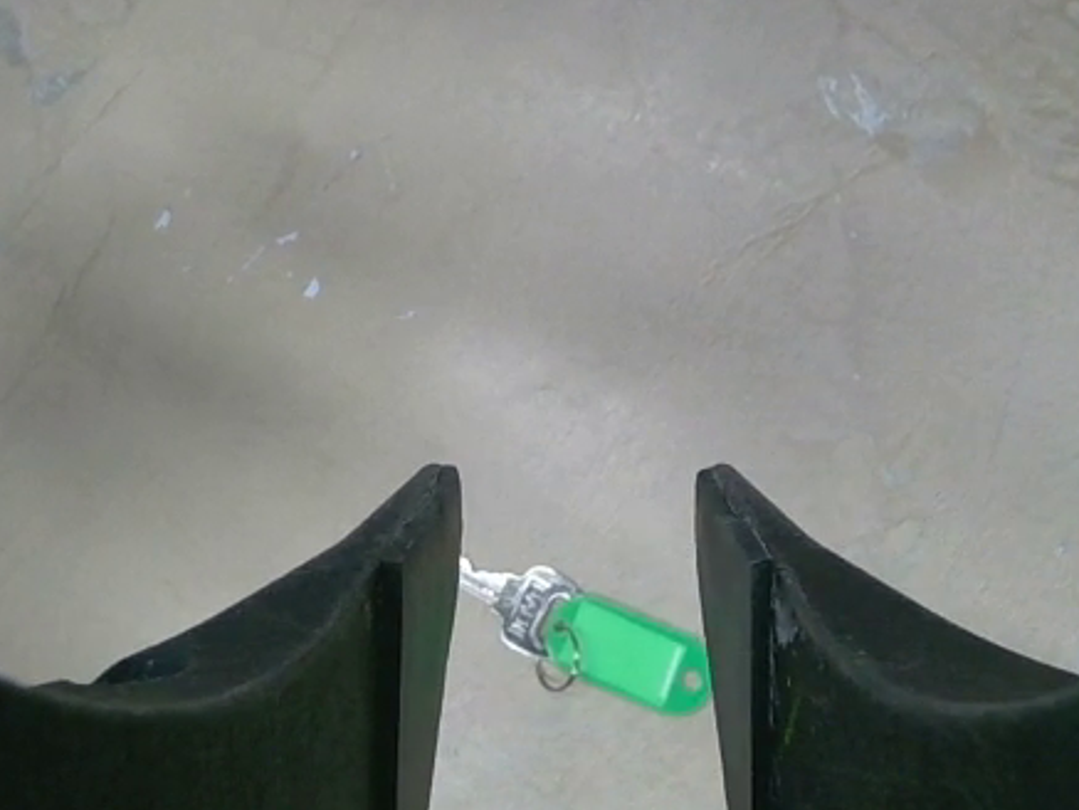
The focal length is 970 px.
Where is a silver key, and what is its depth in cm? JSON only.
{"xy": [527, 598], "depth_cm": 28.2}
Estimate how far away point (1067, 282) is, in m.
0.256
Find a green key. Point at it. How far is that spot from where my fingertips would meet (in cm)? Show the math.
Where the fingertips would meet: pixel (576, 486), depth ~ 15.0 cm
Green key: pixel (603, 643), depth ~ 27.0 cm
Ahead = object depth - fingertip depth = 27.0 - 15.0 = 12.0 cm
Right of the fingertips ~ 0.7 cm
Down from the fingertips ~ 5.7 cm
Straight-line distance = sqrt(ahead**2 + right**2 + down**2) = sqrt(12.0**2 + 0.7**2 + 5.7**2) = 13.3 cm
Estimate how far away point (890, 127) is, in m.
0.278
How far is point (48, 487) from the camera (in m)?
0.342
